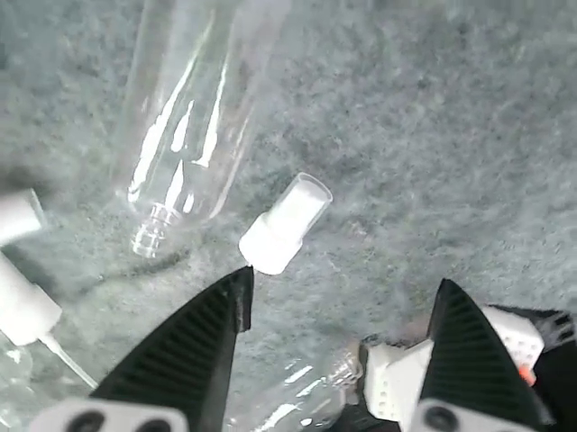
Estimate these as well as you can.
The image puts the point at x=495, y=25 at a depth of 15.3 cm.
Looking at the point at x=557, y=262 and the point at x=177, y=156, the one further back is the point at x=557, y=262.
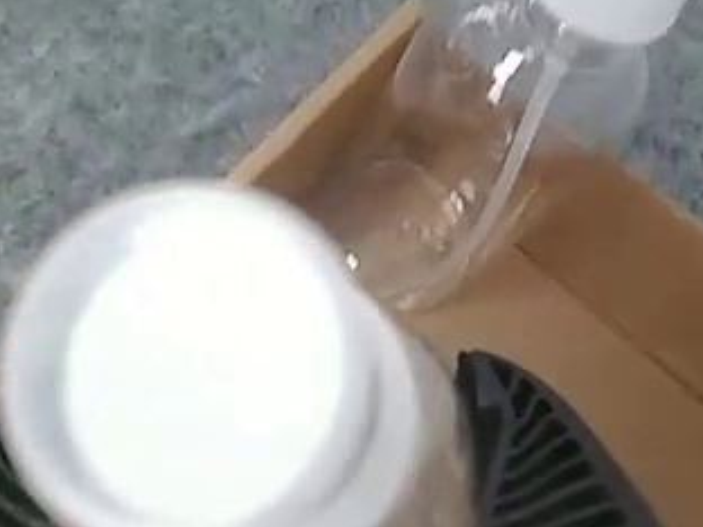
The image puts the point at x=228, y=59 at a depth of 26.2 cm.
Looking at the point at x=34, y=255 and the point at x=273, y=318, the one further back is the point at x=34, y=255.
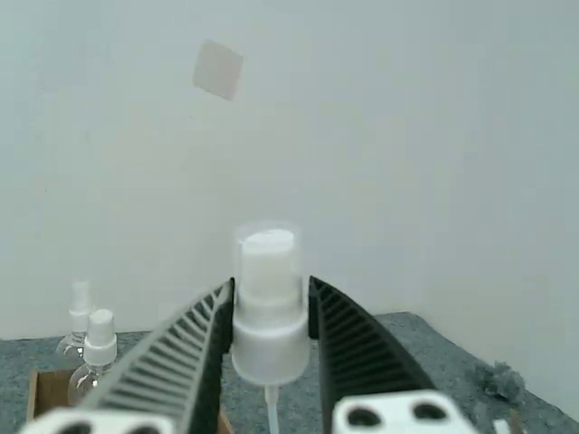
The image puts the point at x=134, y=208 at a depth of 51.3 cm.
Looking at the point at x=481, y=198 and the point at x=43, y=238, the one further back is the point at x=481, y=198.
